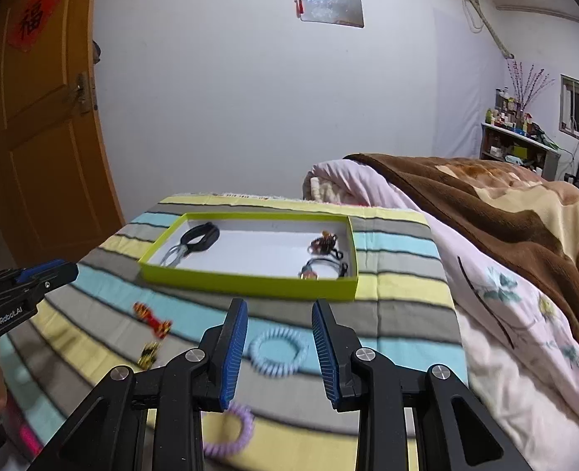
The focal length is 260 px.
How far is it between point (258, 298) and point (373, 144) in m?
1.48

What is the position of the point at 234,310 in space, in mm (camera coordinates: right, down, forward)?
(-24, 33, 106)

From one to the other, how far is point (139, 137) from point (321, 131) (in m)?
1.01

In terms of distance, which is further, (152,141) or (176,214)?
(152,141)

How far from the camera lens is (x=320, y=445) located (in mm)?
144

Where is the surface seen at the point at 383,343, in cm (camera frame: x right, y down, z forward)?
(9.2, 10.4, 22.1)

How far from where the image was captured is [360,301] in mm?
274

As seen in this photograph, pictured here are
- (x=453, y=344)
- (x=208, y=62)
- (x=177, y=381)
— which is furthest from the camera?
(x=208, y=62)

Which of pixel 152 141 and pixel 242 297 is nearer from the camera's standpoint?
pixel 242 297

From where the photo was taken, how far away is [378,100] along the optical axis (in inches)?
53.06

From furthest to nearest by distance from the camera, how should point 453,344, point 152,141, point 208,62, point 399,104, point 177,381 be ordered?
point 399,104
point 152,141
point 208,62
point 453,344
point 177,381

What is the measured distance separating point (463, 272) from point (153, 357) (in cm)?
47.6

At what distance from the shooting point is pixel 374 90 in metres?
1.31

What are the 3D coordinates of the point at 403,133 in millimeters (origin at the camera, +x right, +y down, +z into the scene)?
(766, -684, 1494)

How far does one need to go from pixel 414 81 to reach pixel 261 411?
6.075ft

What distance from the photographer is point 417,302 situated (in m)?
0.26

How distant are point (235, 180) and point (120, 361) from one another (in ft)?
4.19

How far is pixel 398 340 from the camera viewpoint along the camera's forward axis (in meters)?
0.22

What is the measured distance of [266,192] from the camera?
1.47 m

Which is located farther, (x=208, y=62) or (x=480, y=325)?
(x=208, y=62)

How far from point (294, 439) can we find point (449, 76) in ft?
7.07

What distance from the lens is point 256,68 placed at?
111.3cm

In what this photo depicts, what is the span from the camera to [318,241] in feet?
1.21
